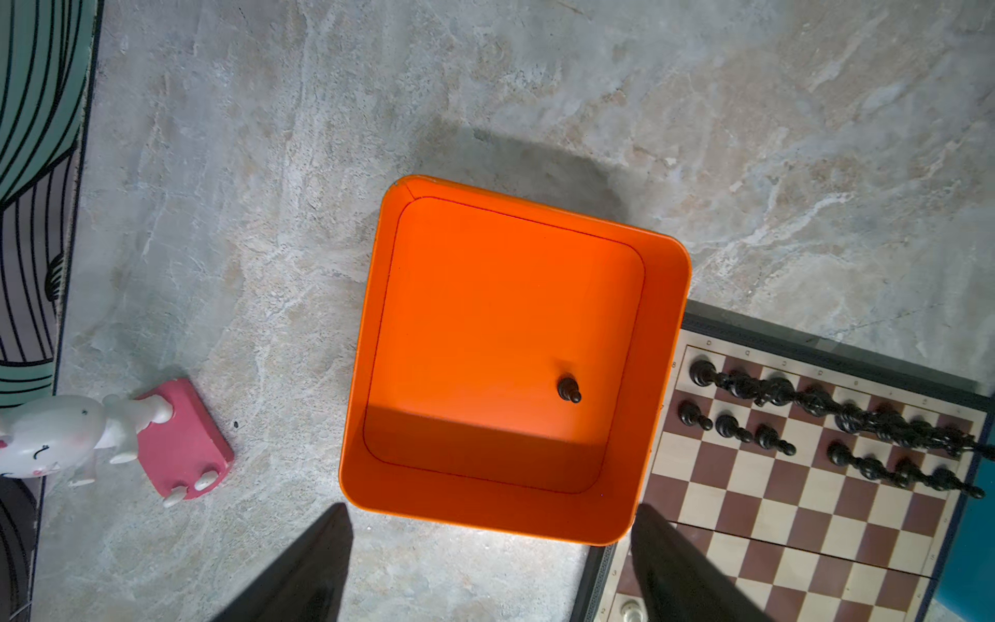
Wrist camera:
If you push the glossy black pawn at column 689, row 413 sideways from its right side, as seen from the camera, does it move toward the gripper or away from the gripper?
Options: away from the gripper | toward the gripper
toward the gripper
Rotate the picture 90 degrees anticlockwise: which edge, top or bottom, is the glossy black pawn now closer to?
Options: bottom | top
top
